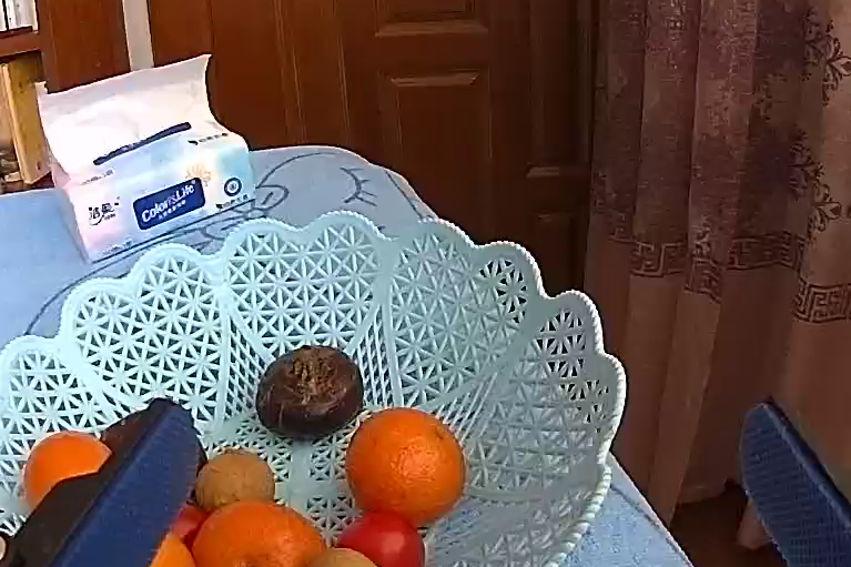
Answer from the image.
Which is farther from the spot the photo was taken from, the tissue pack or the basket at pixel [448, 326]? Answer: The tissue pack, I'd say.
Does the dark fruit at pixel [313, 391] have a width larger than 2.1 centimeters? Answer: Yes
